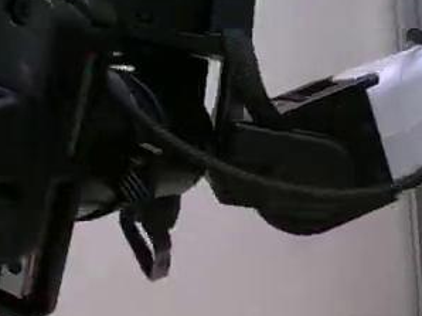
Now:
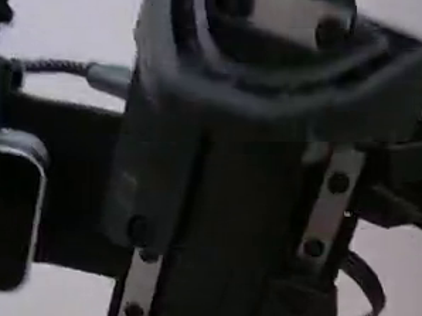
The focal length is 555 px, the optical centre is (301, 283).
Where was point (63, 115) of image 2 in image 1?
moved
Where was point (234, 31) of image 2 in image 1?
moved
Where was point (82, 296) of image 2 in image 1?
out of view
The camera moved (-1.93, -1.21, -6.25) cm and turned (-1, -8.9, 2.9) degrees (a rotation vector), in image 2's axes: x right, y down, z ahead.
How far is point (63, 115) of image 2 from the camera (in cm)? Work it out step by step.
Same point in image 1: it moved, so can't triangulate
Estimated depth ≈ 15.5 cm
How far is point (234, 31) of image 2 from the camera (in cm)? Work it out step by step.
Same point in image 1: it moved, so can't triangulate
Estimated depth ≈ 11.9 cm
